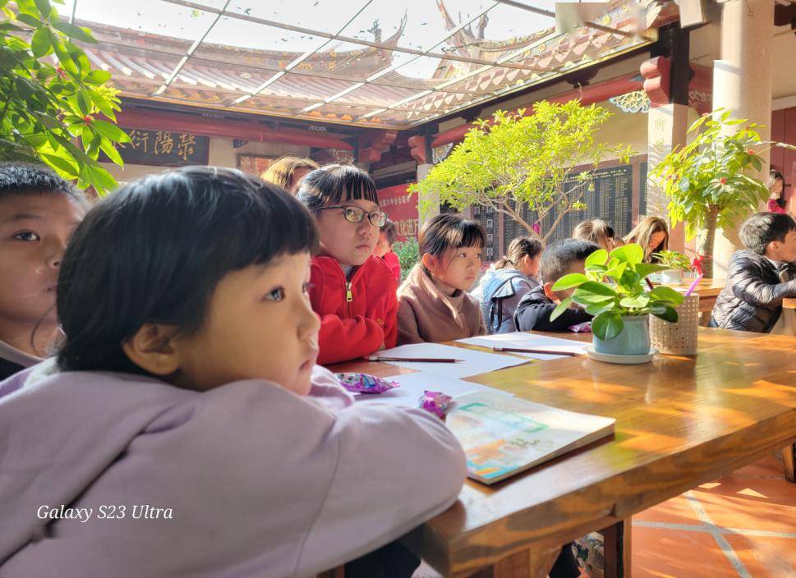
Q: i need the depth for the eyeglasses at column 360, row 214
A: About 158.8 cm.
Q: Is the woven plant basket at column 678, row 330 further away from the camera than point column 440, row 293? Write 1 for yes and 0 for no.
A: 0
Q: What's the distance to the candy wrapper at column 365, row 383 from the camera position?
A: About 115.6 cm from the camera.
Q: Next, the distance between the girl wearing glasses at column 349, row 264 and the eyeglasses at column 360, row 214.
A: Roughly 13.9 cm in a straight line.
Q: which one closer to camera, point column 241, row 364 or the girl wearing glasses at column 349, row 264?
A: Should be point column 241, row 364.
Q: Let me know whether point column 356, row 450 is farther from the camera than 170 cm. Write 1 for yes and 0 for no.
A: 0
